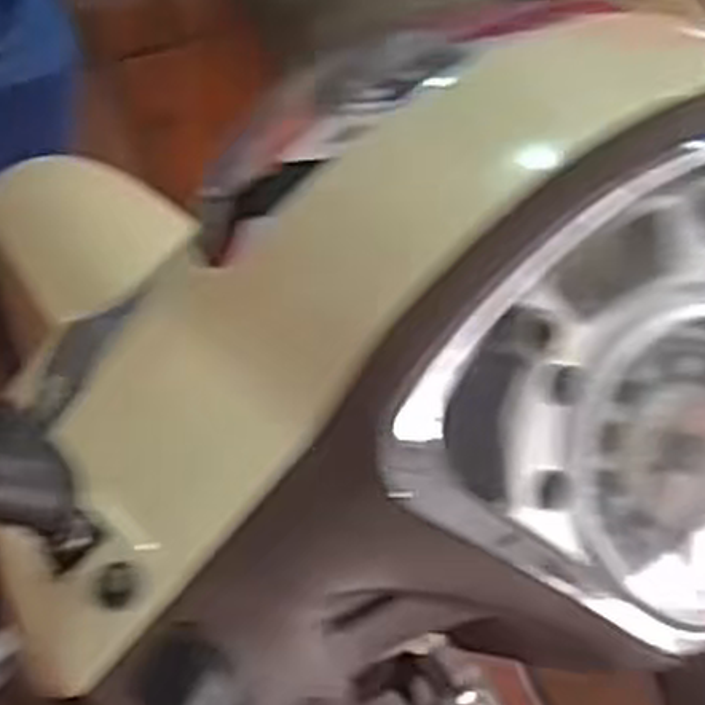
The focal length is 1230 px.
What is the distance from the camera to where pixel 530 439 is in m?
0.39

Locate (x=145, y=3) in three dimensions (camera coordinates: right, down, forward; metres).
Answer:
(-0.314, -0.528, 1.854)

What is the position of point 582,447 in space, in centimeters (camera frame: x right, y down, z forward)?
(6.9, 2.9, 39.2)

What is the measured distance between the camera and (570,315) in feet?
1.26

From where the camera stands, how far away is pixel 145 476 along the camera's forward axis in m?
0.36

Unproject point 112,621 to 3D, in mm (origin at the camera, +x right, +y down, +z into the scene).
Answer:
(-66, 74, 332)

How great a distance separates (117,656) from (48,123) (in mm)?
1169

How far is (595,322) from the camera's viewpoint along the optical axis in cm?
39.7

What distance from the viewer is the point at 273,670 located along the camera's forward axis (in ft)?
1.15

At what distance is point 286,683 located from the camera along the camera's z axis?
1.159ft

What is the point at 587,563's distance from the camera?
39.1cm

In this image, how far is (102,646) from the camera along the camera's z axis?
0.33 meters

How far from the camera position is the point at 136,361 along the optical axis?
0.40 m
